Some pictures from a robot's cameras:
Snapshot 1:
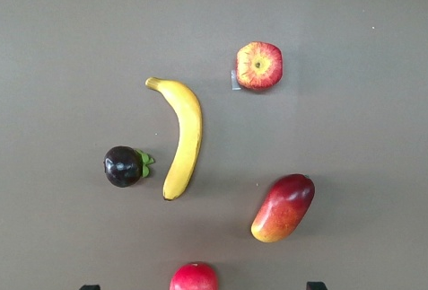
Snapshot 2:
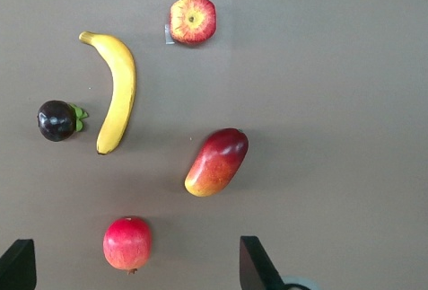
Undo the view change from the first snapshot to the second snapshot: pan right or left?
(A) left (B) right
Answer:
A
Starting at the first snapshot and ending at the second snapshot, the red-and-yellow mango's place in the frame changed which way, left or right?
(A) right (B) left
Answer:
B
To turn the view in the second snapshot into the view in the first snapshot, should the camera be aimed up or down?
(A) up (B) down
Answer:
A
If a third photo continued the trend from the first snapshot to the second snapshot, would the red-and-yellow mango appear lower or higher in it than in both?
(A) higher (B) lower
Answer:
A
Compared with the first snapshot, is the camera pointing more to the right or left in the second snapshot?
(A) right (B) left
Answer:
A
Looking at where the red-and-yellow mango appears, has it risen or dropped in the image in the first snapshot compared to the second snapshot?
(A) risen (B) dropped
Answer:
B
